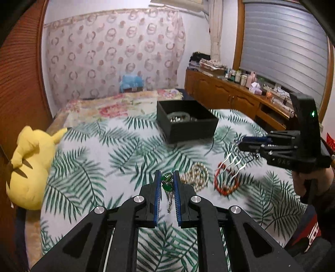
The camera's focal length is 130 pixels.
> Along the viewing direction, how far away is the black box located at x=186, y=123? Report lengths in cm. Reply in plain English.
The black box located at x=186, y=123 sits 27.5 centimeters from the camera.
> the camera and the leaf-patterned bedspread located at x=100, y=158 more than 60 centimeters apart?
No
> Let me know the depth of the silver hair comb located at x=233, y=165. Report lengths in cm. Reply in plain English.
In this image, the depth of the silver hair comb located at x=233, y=165 is roughly 26.1 centimeters.
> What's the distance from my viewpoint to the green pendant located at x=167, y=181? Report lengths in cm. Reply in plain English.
The depth of the green pendant located at x=167, y=181 is 12.6 centimeters.
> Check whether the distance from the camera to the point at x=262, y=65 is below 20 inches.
No
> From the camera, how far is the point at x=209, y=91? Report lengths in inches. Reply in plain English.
In this image, the depth of the point at x=209, y=91 is roughly 67.2 inches.
